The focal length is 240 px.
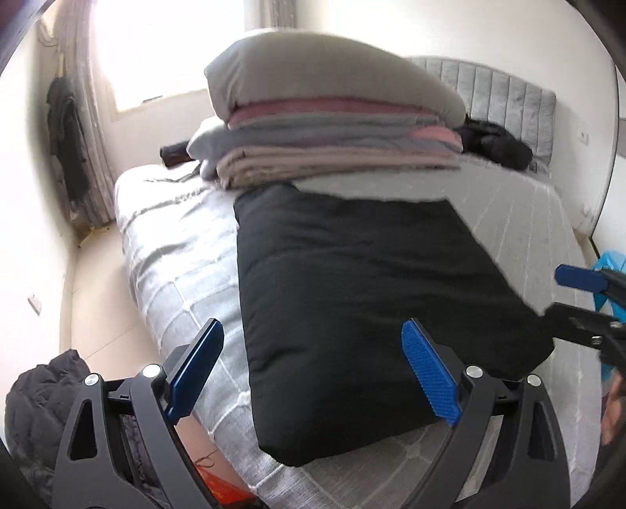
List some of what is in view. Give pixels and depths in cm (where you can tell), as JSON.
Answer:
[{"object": "bed", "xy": [171, 251], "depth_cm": 40.0}, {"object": "folded black padded garment", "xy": [375, 309], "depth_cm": 17.8}, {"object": "grey headboard", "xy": [505, 94]}]

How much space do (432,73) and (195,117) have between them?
231.3 centimetres

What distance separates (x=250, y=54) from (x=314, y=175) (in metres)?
0.413

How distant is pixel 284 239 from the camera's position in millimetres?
255

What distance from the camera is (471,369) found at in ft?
0.216

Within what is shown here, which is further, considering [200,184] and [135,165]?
[135,165]

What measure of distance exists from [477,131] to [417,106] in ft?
2.423

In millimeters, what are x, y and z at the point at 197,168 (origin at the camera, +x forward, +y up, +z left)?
(854, 356, 462)

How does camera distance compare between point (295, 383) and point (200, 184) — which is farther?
point (200, 184)

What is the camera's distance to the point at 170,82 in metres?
1.641

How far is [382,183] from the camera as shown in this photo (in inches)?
25.14

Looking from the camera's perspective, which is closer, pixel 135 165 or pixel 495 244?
pixel 495 244

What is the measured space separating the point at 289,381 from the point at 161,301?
269 millimetres

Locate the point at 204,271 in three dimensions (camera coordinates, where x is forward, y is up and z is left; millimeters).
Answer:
(347, -24, 166)

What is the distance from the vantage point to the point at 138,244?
1.463ft

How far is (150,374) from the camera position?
2.48 inches

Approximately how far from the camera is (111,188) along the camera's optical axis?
1.547 meters

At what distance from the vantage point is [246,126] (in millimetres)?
624
